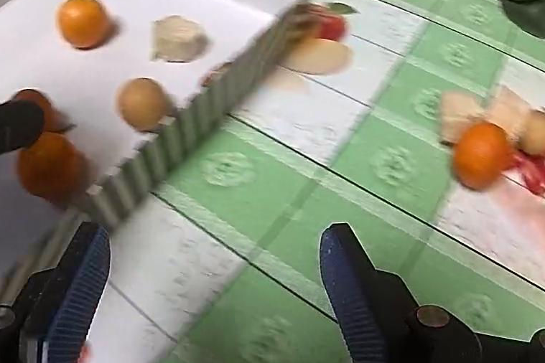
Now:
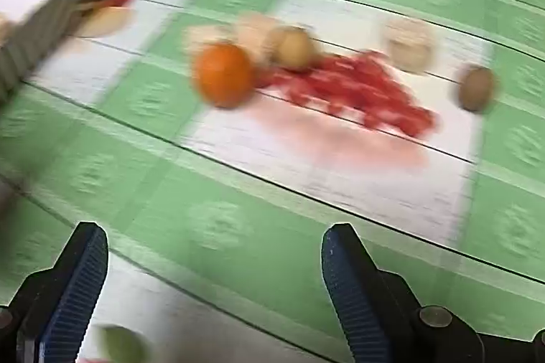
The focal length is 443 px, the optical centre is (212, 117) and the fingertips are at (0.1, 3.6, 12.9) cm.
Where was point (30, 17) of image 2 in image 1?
[254, 42]
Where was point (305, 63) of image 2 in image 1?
[543, 150]
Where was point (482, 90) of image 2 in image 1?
out of view
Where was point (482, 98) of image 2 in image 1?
out of view
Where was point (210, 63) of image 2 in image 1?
[474, 142]
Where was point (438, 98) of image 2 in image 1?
out of view
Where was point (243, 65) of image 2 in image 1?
[504, 149]
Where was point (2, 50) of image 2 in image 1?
[220, 78]
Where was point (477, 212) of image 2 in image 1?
out of view
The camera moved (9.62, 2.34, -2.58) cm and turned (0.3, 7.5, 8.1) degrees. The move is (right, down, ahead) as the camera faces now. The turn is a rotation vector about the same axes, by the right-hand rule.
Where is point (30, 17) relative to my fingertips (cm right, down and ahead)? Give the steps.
Same point in image 1: (254, 42)
Lens distortion: too large to triangulate
Depth by eye ≈ 24.6 cm
Right of the camera ≈ -10.9 cm
Down from the camera ≈ -6.0 cm
From the fingertips = (right, down, depth) - fingertips = (-10.9, -6.0, 24.6) - (0.1, 3.6, 12.9) = (-11.0, -9.6, 11.7) cm
Between the fingers? no
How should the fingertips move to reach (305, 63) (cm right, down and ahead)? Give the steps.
Same point in image 1: (543, 150)
Lens distortion: too large to triangulate
Depth by eye ≈ 22.1 cm
Right of the camera ≈ 4.8 cm
Down from the camera ≈ -2.8 cm
From the fingertips = (right, down, depth) - fingertips = (4.8, -2.8, 22.1) - (0.1, 3.6, 12.9) = (4.7, -6.4, 9.2) cm
Between the fingers? no
